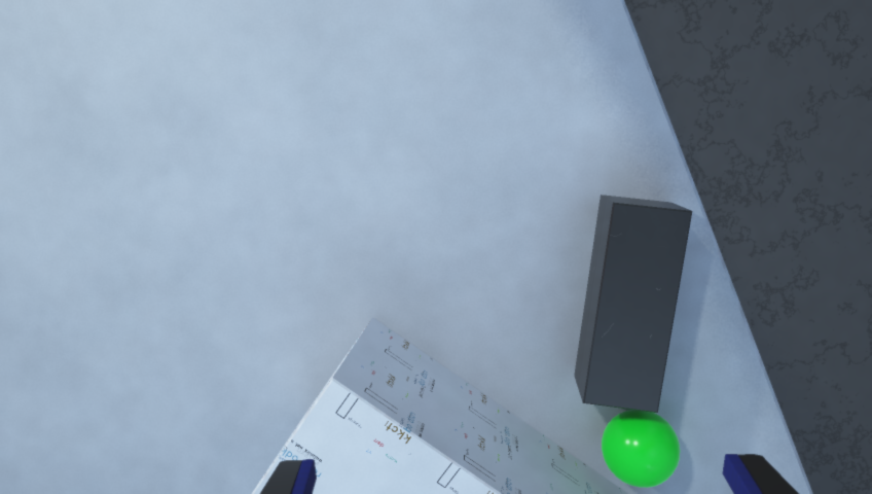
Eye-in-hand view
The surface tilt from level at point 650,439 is 38 degrees.
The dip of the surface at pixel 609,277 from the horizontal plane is 1 degree.
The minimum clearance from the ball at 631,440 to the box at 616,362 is 0.8 cm.
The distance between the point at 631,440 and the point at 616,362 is 4.4 cm.
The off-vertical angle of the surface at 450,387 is 0 degrees.
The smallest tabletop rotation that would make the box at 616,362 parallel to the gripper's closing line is 83 degrees.
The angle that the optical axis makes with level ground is 79 degrees.
